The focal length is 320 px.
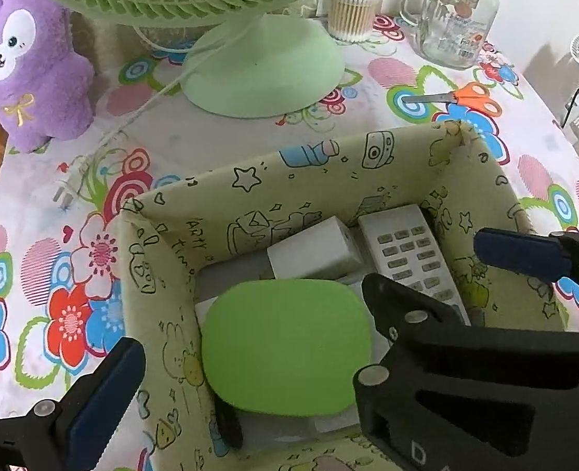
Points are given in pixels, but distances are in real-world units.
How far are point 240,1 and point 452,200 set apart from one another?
0.181m

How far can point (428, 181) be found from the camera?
0.186 m

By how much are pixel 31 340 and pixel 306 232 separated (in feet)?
0.843

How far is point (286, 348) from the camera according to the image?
0.521ft

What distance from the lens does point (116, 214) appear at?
0.812 feet

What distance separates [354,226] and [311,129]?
0.364 ft

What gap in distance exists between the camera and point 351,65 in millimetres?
310

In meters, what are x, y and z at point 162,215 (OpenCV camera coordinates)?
(-0.063, -0.010, 0.149)

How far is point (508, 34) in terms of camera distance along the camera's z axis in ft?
1.392

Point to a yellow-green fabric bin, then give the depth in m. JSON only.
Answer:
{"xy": [163, 303], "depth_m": 0.145}

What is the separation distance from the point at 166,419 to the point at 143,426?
0.44 inches

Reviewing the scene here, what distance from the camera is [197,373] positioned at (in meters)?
0.155

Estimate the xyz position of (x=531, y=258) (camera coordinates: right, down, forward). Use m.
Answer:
(0.107, 0.009, 0.111)

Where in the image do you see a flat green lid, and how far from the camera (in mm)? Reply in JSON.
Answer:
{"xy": [286, 347], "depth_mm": 159}

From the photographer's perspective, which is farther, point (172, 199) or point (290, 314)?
point (290, 314)

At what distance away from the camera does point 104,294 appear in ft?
0.725

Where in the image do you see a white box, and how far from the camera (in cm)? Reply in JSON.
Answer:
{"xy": [312, 251], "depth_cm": 17.8}

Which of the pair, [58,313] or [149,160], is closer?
[58,313]

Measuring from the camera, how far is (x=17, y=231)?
0.803ft

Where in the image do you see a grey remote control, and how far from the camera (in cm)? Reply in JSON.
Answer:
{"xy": [410, 253], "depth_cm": 18.5}

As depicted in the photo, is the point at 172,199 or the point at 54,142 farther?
the point at 54,142
